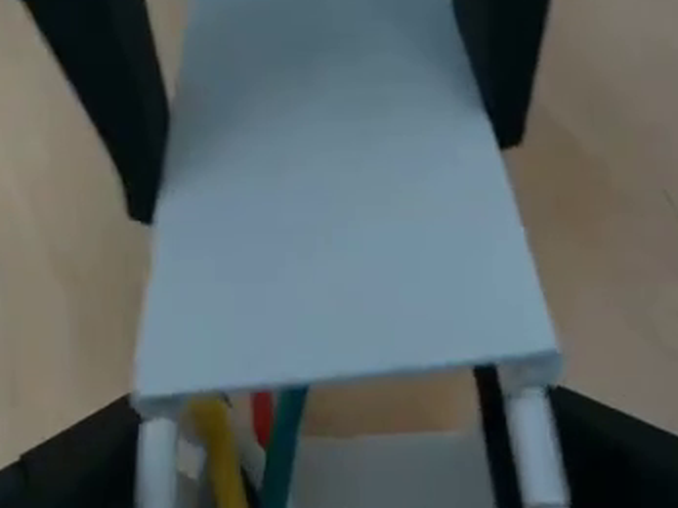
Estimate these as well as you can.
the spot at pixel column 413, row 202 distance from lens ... 0.082 m
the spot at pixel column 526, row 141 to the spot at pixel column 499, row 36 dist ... 0.078 m
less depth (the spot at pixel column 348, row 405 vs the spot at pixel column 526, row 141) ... the spot at pixel column 348, row 405
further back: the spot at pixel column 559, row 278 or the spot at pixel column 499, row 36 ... the spot at pixel column 559, row 278
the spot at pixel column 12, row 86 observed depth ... 0.195 m
